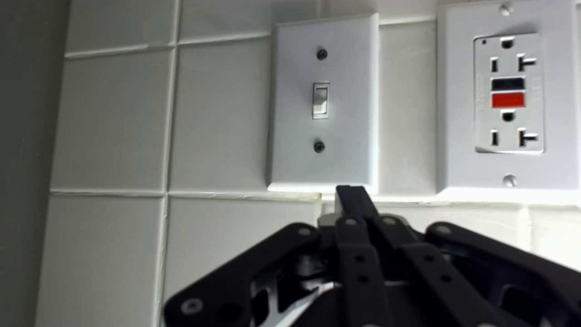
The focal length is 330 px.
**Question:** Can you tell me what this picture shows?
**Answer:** A black gripper is in front of a white tiled wall that has a light switch and an electrical outlet with red and black buttons.

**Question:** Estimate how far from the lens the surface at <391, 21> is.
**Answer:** 0.208 m

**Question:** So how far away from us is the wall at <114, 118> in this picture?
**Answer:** 0.255 m

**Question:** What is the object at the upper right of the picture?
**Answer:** It is an electrical outlet with a black button and a red button in its middle.

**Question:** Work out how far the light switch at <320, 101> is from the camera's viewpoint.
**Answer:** 0.209 m

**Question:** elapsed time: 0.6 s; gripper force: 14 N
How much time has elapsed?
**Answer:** 0.6 seconds have elapsed.

